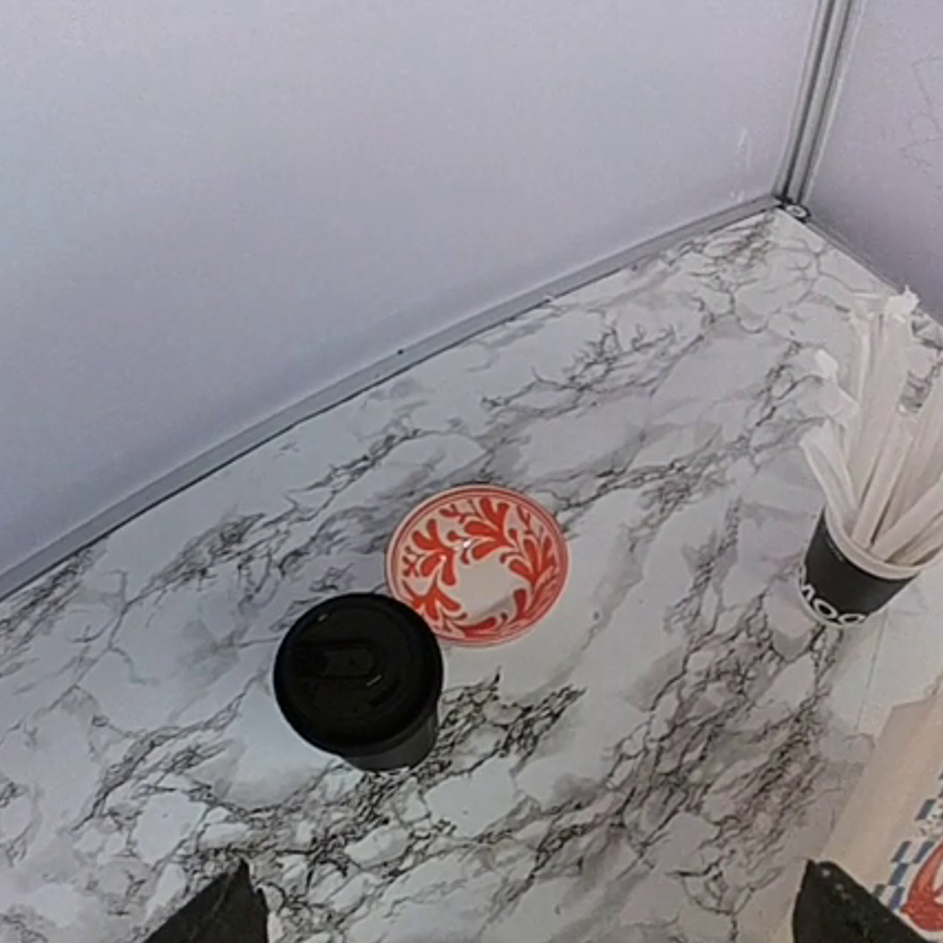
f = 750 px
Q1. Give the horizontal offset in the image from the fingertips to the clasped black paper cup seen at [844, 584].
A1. right by 8.1 inches

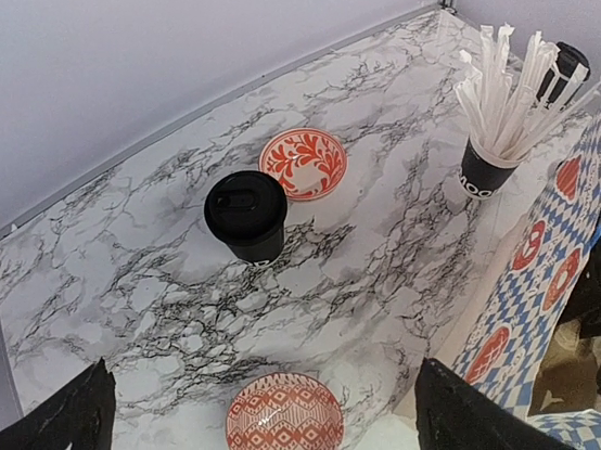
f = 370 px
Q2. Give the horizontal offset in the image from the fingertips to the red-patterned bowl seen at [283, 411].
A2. right by 0.9 inches

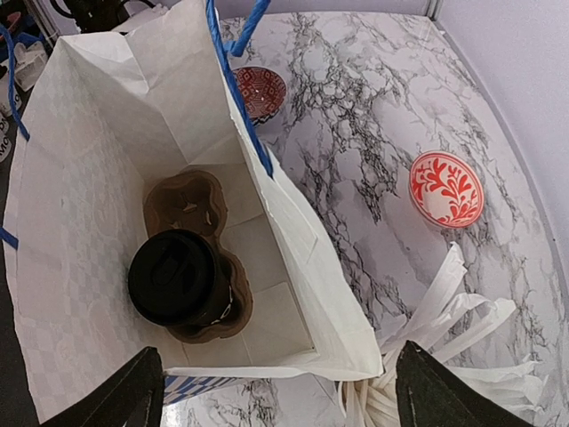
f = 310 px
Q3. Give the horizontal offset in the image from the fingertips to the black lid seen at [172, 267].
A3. left by 3.5 inches

